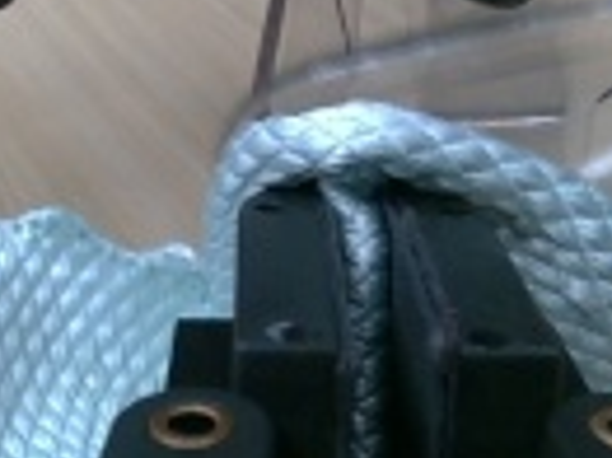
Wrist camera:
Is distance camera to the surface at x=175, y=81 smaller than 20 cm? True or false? False.
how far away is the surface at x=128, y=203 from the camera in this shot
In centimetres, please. Estimated at 31.0 cm.
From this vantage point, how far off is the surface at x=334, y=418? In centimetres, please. Roughly 7.5 cm from the viewpoint.
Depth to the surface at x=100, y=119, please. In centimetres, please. Maybe 34.1 cm.
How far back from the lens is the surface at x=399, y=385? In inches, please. The depth is 3.5 in.
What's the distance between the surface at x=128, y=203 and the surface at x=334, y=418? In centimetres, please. I'd say 24.3 cm.
